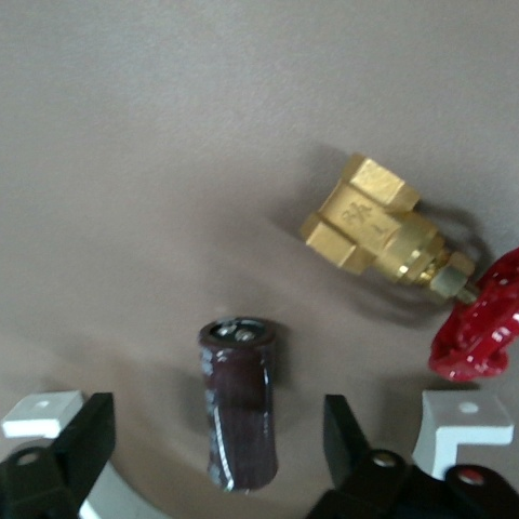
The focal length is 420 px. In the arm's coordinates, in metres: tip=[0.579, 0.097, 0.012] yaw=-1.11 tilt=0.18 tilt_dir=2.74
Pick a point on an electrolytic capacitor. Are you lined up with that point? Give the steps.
Electrolytic capacitor: pixel (241, 406)
Spot straight below the gripper: (218, 422)
Offset right in the picture ≈ 0.011 m
Offset up in the picture ≈ 0.013 m
Picture right, in the arm's axes = (cos(yaw), sin(yaw)) = (cos(-1.11), sin(-1.11)) = (0.445, -0.896)
Picture up, in the arm's axes = (-sin(yaw), cos(yaw)) = (0.896, 0.445)
Move = offset right × picture right + offset up × picture up = 0.011 × (0.445, -0.896) + 0.013 × (0.896, 0.445) = (0.017, -0.004) m
New position = tip + move = (0.579, 0.097) + (0.017, -0.004) = (0.596, 0.093) m
Length of the move = √(0.017² + (-0.004)²) = 0.017 m
Lined up (within 0.02 m)? 0.017 < 0.02, so yes
